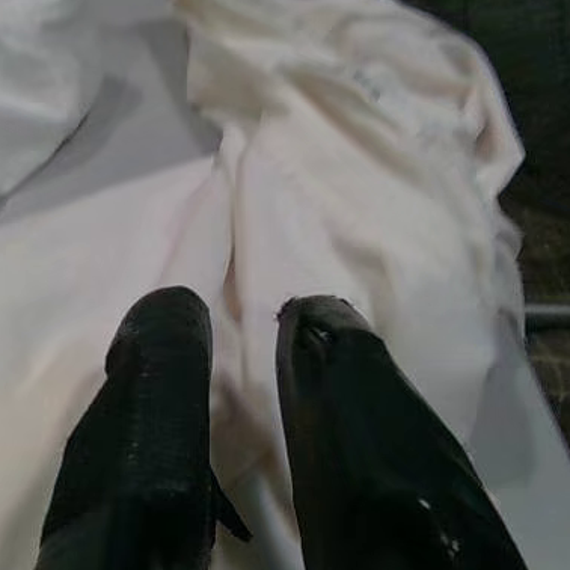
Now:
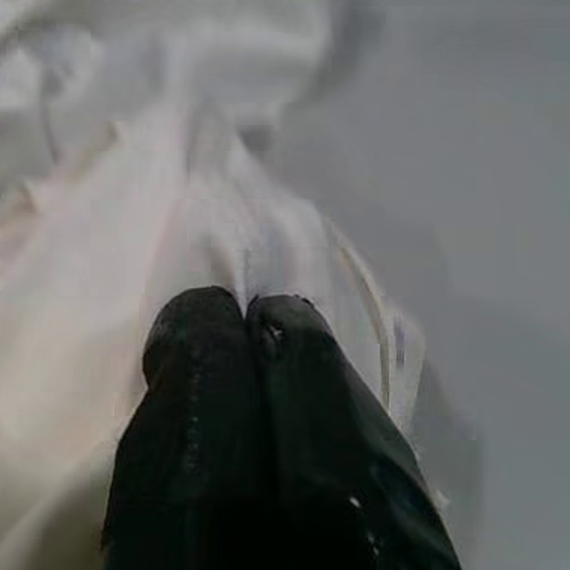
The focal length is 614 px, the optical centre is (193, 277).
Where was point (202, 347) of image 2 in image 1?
on the gripper
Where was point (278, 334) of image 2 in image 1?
on the gripper
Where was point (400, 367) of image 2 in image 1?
hidden
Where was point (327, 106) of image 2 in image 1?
[73, 176]
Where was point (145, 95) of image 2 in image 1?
out of view
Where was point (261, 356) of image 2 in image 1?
on the gripper
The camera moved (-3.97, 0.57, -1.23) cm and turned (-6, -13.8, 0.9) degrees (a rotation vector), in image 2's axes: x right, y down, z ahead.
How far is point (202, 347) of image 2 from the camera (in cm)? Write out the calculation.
Same point in image 1: it moves with the camera, so can't triangulate
Depth ≈ 7.5 cm
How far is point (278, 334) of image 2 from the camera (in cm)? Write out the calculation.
Same point in image 1: it moves with the camera, so can't triangulate
Depth ≈ 7.7 cm
